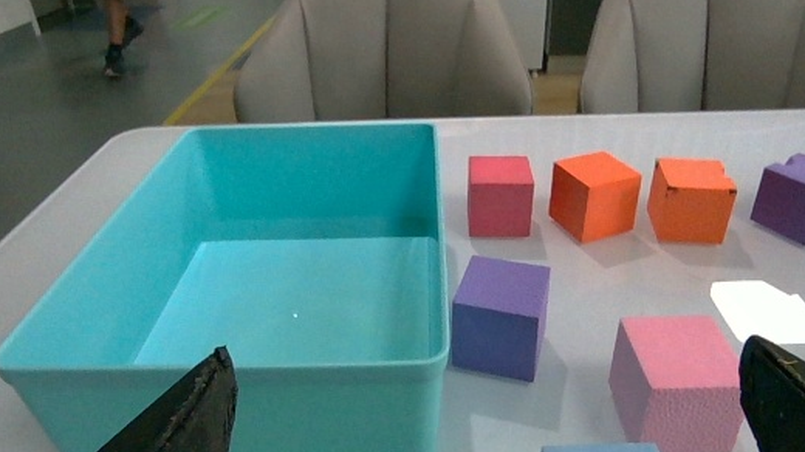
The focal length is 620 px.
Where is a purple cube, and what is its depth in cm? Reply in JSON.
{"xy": [502, 296], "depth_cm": 41.5}
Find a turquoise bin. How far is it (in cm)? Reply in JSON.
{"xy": [282, 243], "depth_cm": 59.7}
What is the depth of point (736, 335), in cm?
47.0
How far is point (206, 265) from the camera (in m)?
0.569
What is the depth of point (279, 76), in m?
1.024
